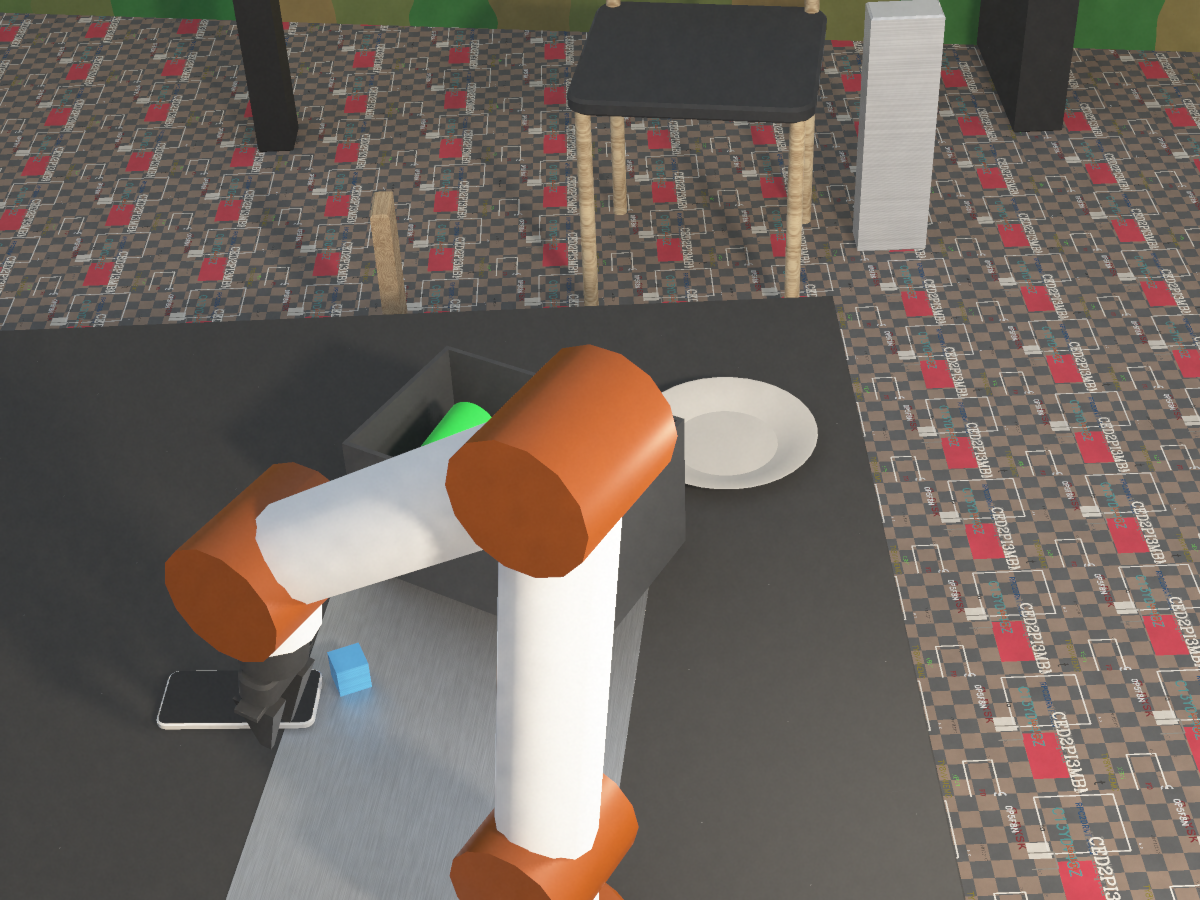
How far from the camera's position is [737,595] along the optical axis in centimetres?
194.3

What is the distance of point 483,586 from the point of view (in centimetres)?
191.4

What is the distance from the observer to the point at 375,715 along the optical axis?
1823mm

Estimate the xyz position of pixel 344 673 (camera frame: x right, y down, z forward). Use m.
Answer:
(-0.258, 0.225, 1.829)

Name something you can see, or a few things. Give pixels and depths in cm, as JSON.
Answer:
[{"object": "block", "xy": [349, 669], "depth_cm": 182.9}]

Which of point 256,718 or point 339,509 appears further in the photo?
point 256,718

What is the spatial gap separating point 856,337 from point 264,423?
1474mm

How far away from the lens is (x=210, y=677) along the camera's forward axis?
186.2 cm

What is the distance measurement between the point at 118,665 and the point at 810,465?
80.7 cm

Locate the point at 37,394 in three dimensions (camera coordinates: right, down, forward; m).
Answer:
(-0.708, -0.070, 2.281)

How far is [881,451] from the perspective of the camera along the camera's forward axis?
10.200 ft

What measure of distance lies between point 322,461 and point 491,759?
0.528m

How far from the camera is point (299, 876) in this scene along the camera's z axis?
1.667 metres

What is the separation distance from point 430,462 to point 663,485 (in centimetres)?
68.6

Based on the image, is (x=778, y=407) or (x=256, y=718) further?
(x=778, y=407)

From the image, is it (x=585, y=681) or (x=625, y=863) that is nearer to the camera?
(x=585, y=681)

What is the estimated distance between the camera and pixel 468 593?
1934mm

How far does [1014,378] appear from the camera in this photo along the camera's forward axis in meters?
3.260
